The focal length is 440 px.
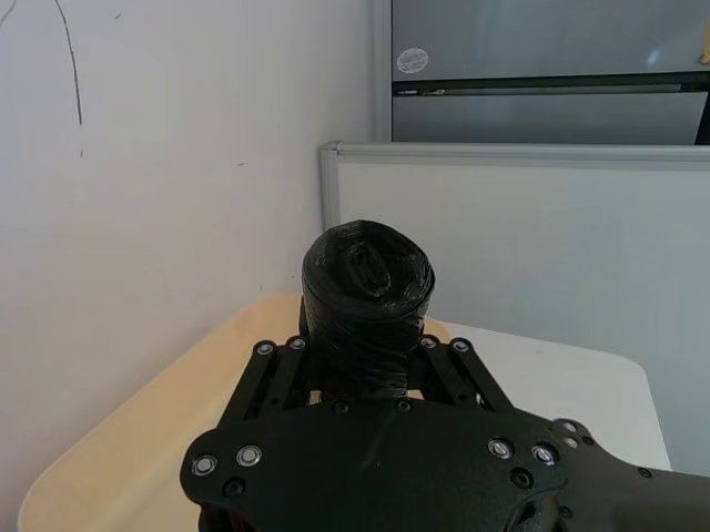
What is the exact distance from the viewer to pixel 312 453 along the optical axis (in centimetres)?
10.6

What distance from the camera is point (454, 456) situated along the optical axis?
0.345 feet

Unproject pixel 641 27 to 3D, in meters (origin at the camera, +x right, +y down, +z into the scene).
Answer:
(0.578, -0.485, 0.869)

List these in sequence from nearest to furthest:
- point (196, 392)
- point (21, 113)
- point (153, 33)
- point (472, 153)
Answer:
point (21, 113)
point (153, 33)
point (196, 392)
point (472, 153)

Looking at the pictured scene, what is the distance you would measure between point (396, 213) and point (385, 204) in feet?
0.082

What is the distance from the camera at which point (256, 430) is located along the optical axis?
0.370 feet

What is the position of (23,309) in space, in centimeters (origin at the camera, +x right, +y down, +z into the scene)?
(-25.6, 3.2, 33.6)

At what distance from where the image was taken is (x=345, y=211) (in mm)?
791

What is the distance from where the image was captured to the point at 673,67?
0.876m

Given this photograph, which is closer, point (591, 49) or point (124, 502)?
point (124, 502)

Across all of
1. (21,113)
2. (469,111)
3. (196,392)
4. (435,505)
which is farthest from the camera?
(469,111)

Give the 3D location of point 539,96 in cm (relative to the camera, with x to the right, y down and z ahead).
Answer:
(41.3, -38.1, 96.4)

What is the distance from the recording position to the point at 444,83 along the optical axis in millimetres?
1013

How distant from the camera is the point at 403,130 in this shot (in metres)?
1.078

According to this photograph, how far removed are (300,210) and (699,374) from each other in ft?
2.310

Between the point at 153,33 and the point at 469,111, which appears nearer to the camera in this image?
the point at 153,33

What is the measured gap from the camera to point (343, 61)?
0.723 meters

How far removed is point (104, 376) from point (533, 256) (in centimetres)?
63.2

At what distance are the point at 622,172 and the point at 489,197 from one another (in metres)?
0.192

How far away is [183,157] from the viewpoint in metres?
0.444

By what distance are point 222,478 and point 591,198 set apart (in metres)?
0.706

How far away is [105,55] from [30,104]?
0.074 m

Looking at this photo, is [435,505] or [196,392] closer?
[435,505]
